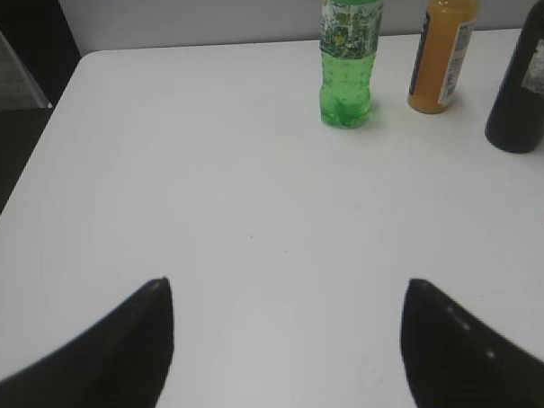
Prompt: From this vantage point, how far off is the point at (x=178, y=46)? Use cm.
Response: 70 cm.

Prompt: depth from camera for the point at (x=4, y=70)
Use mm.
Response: 2056 mm.

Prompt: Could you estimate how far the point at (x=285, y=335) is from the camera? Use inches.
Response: 14 in.

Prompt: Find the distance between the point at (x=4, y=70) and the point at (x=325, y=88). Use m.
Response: 2.07 m.

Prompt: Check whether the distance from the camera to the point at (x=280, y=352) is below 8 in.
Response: No.

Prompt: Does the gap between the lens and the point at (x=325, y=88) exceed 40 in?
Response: No.

